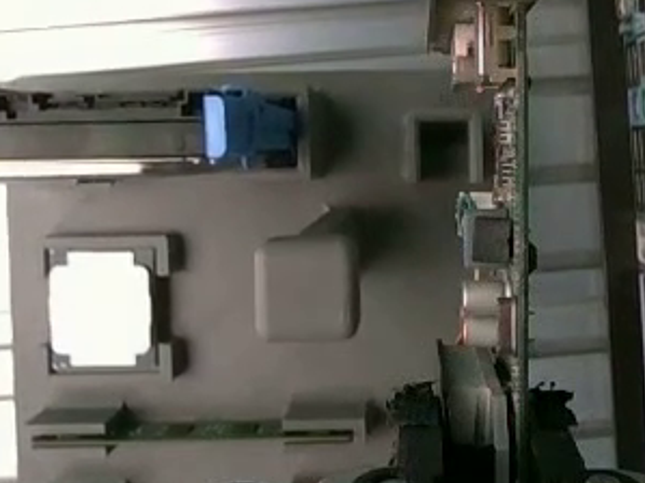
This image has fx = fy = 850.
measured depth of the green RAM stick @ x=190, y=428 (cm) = 39.1
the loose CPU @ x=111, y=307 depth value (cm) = 38.4
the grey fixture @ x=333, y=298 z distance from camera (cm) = 24.5
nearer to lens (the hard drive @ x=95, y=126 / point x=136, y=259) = hard drive @ x=95, y=126
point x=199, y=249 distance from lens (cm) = 39.3
